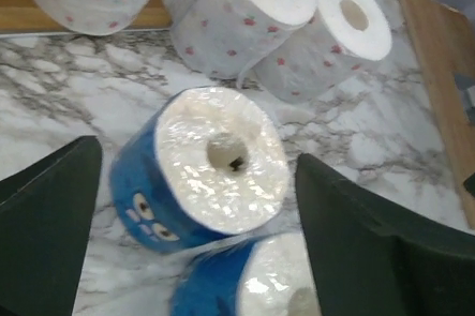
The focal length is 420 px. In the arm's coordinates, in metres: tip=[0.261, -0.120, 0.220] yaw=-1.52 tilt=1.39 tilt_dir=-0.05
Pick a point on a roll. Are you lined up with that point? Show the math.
Roll: at (199, 179)
Where the gripper would land if it went straight down: (54, 253)
Offset right in the picture ≈ 0.065 m
Offset up in the picture ≈ 0.039 m
Picture right, in the arm's axes = (cos(yaw), sin(yaw)) = (cos(-1.52), sin(-1.52)) = (0.051, -0.999)
Picture up, in the arm's axes = (-sin(yaw), cos(yaw)) = (0.999, 0.051)
Move = offset right * picture right + offset up * picture up = 0.065 * (0.051, -0.999) + 0.039 * (0.999, 0.051) = (0.042, -0.063) m
Target = tip + move = (0.261, -0.120) + (0.042, -0.063) = (0.303, -0.183) m
Length of the move = sqrt(0.042^2 + (-0.063)^2) = 0.076 m
Lined up (within 0.02 m)? 0.076 >= 0.02, so no
